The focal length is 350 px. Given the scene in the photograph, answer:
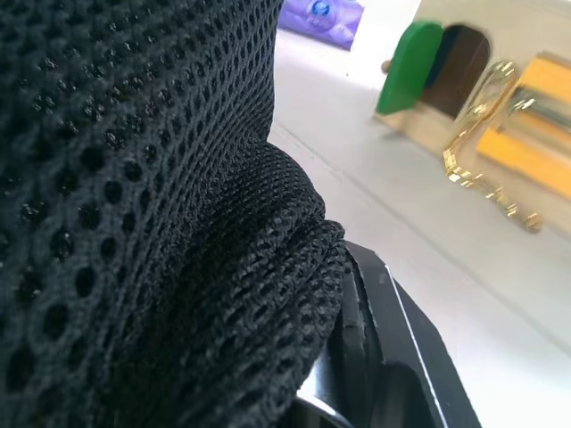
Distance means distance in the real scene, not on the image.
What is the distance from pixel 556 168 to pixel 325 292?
252 mm

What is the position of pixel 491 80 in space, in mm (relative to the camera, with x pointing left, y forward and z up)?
(-148, 248, 96)

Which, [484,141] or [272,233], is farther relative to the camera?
[484,141]

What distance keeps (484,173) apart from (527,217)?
0.145 feet

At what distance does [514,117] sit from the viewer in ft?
0.787

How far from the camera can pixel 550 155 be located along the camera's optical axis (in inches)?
9.15

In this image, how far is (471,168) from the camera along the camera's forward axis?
0.884 feet

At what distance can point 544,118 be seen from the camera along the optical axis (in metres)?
0.227

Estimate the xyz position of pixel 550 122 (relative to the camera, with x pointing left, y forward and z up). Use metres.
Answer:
(-0.173, 0.225, 0.060)

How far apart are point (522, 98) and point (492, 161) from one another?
0.047m

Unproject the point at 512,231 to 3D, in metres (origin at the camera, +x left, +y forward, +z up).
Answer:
(-0.152, 0.232, -0.011)

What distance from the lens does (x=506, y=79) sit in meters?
0.240

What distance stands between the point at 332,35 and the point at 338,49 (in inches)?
1.48

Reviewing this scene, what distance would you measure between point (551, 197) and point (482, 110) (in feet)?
0.257

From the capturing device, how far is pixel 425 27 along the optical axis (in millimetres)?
234

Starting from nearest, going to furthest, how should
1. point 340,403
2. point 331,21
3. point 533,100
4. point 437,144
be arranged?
point 340,403, point 533,100, point 437,144, point 331,21

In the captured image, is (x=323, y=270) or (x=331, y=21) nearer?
(x=323, y=270)

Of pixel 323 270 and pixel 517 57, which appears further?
pixel 517 57

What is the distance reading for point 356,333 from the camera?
5.9cm

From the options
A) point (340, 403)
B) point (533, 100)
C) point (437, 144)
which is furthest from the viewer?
point (437, 144)

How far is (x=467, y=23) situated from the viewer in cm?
24.7

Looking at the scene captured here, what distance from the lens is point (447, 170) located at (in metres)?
0.275

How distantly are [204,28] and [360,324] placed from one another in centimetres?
6.1
